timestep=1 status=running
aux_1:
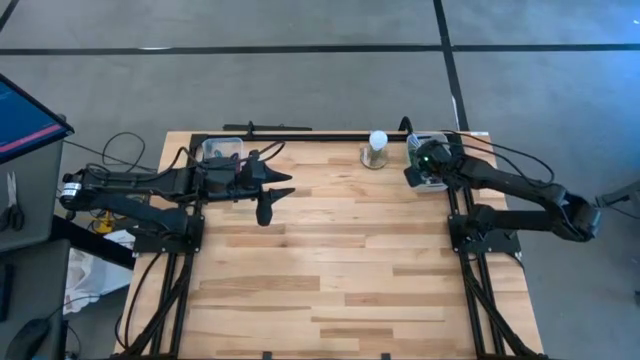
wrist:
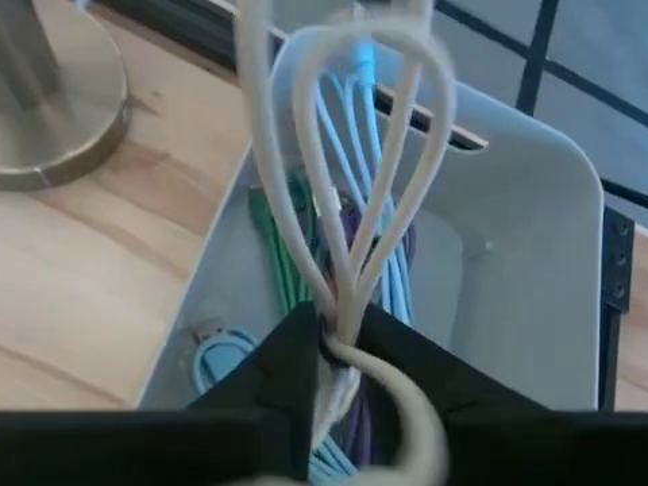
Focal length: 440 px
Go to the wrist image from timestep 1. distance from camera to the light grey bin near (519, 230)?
21.1 centimeters

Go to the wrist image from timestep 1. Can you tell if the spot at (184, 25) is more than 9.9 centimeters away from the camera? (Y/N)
Y

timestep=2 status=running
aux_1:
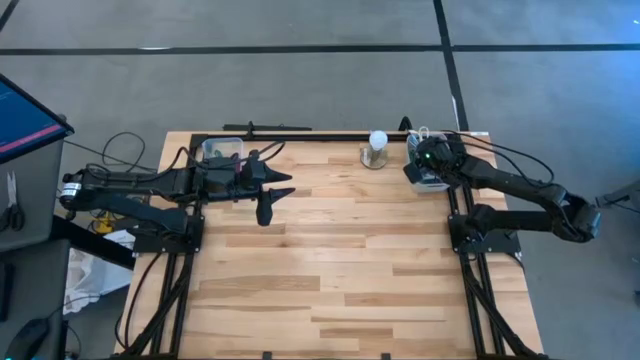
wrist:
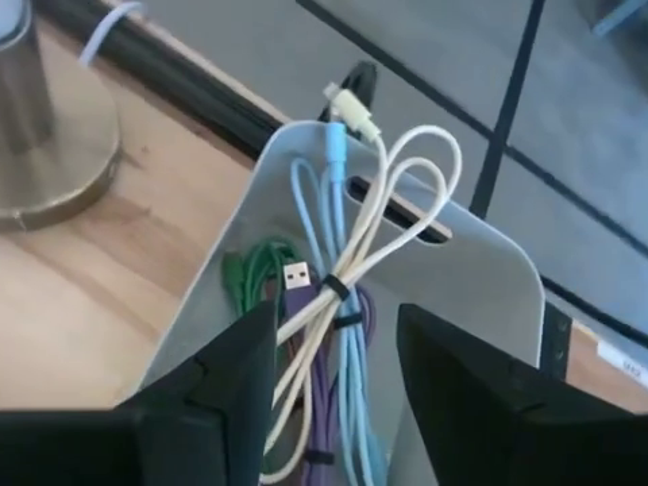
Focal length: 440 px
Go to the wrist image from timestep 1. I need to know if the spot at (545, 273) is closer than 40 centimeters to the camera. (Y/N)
Y

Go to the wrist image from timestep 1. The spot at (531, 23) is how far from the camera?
179.9 centimeters

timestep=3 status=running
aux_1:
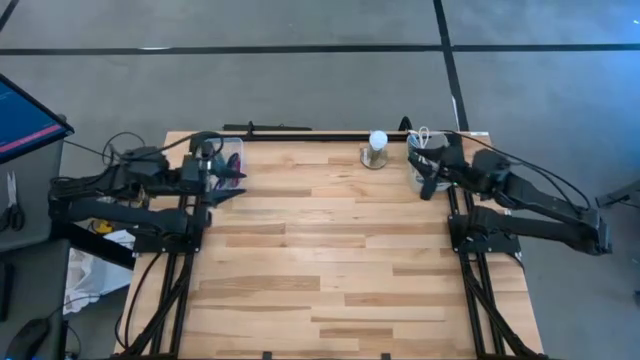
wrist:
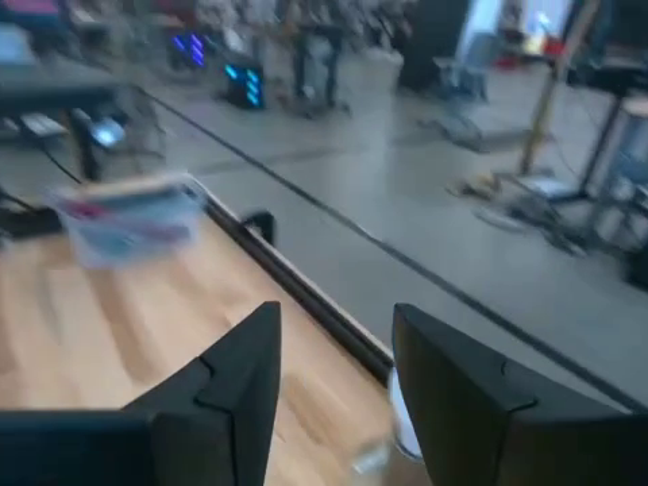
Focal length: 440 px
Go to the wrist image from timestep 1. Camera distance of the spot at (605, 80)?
183.0 centimeters

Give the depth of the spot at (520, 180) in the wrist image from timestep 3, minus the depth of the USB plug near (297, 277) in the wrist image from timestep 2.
320.0 centimeters

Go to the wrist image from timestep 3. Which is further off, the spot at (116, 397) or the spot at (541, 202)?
the spot at (541, 202)

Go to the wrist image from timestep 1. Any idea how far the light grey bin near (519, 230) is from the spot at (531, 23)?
195.1 centimeters

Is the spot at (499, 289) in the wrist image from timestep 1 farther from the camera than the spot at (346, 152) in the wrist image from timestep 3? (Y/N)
N

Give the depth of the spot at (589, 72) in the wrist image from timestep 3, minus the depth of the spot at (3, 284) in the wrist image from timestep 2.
254.6 centimeters

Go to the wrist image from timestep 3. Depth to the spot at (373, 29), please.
615.4 centimeters

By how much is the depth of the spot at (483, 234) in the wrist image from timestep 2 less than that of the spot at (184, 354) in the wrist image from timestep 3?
26.6 centimeters

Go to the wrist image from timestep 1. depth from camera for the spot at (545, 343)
17.3 centimeters

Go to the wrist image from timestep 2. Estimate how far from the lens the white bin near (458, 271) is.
22.2 centimeters

